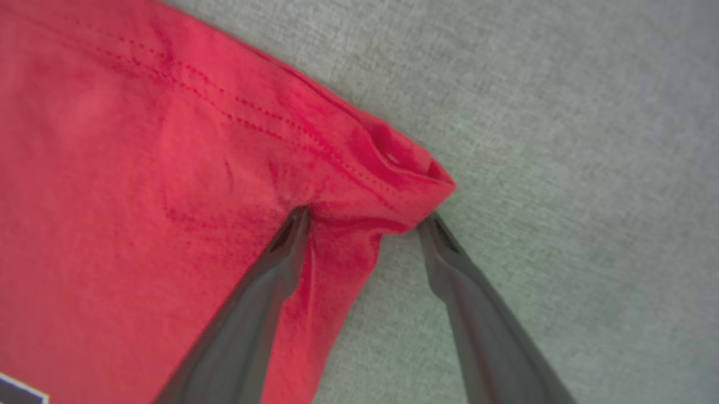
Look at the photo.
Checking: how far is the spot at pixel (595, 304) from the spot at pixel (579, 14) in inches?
3.9
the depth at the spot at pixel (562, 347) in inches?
4.1
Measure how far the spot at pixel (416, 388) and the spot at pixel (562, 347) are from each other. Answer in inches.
2.3
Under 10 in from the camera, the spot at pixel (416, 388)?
yes
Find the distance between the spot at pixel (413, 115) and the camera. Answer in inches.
3.2
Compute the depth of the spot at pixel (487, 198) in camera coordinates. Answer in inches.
3.5
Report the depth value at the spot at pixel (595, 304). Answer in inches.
3.9
